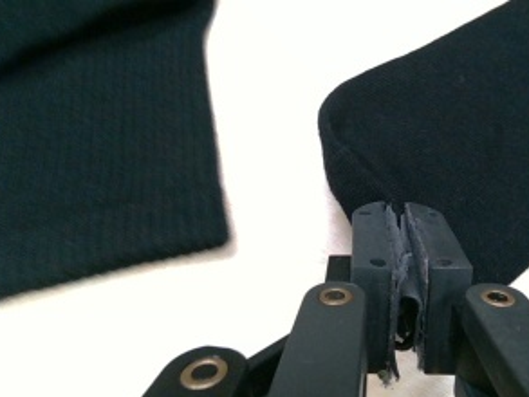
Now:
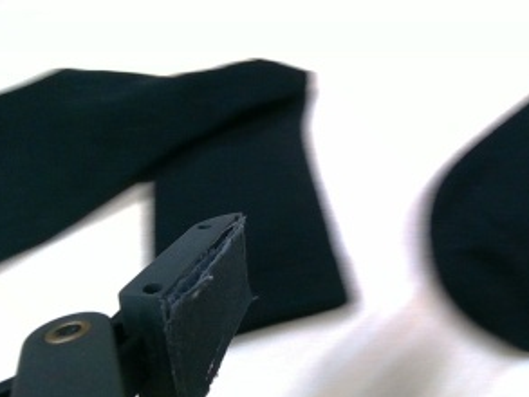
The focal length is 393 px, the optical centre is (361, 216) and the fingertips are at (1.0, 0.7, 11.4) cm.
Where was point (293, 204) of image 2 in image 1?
[173, 127]
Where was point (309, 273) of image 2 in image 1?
[179, 207]
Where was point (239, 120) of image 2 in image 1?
[120, 24]
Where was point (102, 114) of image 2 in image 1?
out of view
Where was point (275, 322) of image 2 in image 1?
[136, 263]
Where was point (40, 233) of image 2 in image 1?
out of view
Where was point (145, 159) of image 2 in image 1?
out of view
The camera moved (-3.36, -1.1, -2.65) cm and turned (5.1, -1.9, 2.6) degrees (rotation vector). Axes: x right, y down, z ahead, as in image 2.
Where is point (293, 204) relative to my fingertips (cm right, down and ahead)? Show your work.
Match in image 1: (173, 127)
Lens distortion: small
Corrected for the turn = (173, 127) rotated by (-5.1, 1.9, -2.6) degrees = (188, 172)
Disparity in x = 188 − 293 = -105 px
Pixels from centre = 188 − 361 = -173 px
Depth = (focal length × move right − pixels from centre × move ahead) ÷ disparity = (393 × (-3.36) − (-173) × (-2.65)) ÷ (-105) = (-1320.48 − 458.45) ÷ (-105) = -1778.93 ÷ (-105) = 16.9 cm
Right of the camera = (x − centre x) × depth ÷ focal length = (293 − 361) × 16.9 ÷ 393 = -2.9 cm
Down from the camera = (y − centre y) × depth ÷ focal length = (204 − 216) × 16.9 ÷ 393 = -0.5 cm
From the fingertips = (right, down, depth) − fingertips = (-2.9, -0.5, 16.9) − (1.0, 0.7, 11.4) = (-3.9, -1.2, 5.5) cm
Between the fingers? no
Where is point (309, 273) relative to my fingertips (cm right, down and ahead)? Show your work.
Match in image 1: (179, 207)
Lens distortion: small
Corrected for the turn = (179, 207) rotated by (-5.1, 1.9, -2.6) degrees = (195, 250)
Disparity in x = 195 − 309 = -114 px
Pixels from centre = 195 − 361 = -166 px
Depth = (focal length × move right − pixels from centre × move ahead) ÷ disparity = (393 × (-3.36) − (-166) × (-2.65)) ÷ (-114) = (-1320.48 − 439.9) ÷ (-114) = -1760.38 ÷ (-114) = 15.4 cm
Right of the camera = (x − centre x) × depth ÷ focal length = (309 − 361) × 15.4 ÷ 393 = -2.0 cm
Down from the camera = (y − centre y) × depth ÷ focal length = (273 − 216) × 15.4 ÷ 393 = 2.2 cm
From the fingertips = (right, down, depth) − fingertips = (-2.0, 2.2, 15.4) − (1.0, 0.7, 11.4) = (-3.0, 1.5, 4.0) cm
Between the fingers? no
